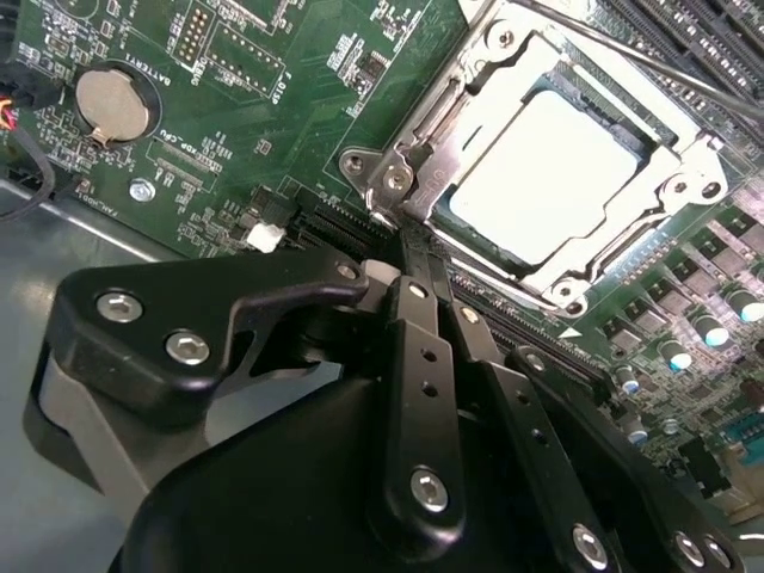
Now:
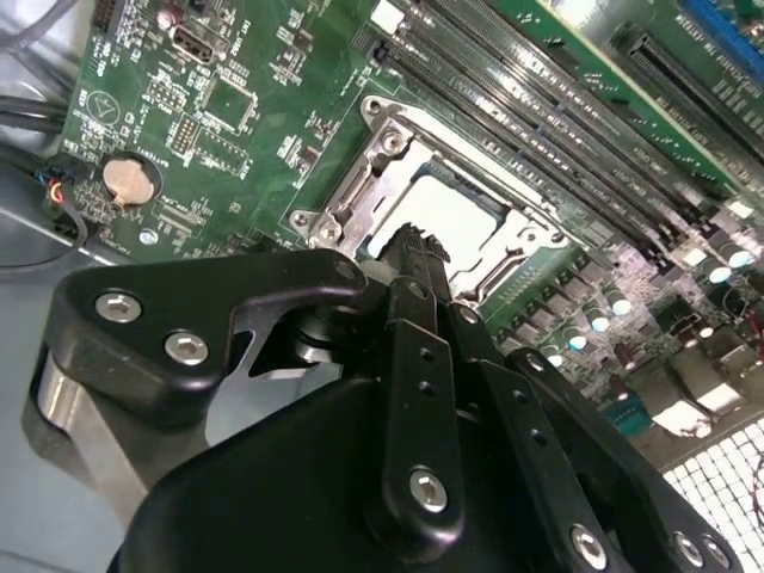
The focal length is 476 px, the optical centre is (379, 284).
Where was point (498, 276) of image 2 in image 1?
[623, 244]
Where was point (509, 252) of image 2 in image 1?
[644, 210]
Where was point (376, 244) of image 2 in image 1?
[460, 199]
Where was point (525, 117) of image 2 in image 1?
out of view
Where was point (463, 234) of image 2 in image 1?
[585, 183]
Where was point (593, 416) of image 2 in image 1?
on the gripper
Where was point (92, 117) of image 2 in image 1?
[59, 7]
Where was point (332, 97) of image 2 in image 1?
out of view
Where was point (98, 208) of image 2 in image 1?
[72, 149]
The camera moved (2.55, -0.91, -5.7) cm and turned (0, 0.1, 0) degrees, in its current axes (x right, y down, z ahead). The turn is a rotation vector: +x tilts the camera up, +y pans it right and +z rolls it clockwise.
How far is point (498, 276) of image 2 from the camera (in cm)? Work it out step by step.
Match in image 1: (623, 244)
Lens distortion: small
Corrected for the turn = (623, 244) rotated by (0, -0.1, 0) degrees = (622, 244)
Disparity in x = 622 - 498 = 124 px
Pixels from centre = 622 - 379 = 243 px
Depth = (focal length * move right - pixels from centre * move ahead) / disparity = (476 * 2.55 - 243 * (-5.7)) / 124 = (1213.8 - (-1385.1)) / 124 = 2598.9 / 124 = 21.0 cm
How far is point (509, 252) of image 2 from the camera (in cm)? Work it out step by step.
Match in image 1: (644, 210)
Lens distortion: small
Corrected for the turn = (644, 210) rotated by (0, -0.1, 0) degrees = (643, 210)
Disparity in x = 643 - 509 = 134 px
Pixels from centre = 643 - 379 = 264 px
Depth = (focal length * move right - pixels from centre * move ahead) / disparity = (476 * 2.55 - 264 * (-5.7)) / 134 = (1213.8 - (-1504.8)) / 134 = 2718.6 / 134 = 20.3 cm
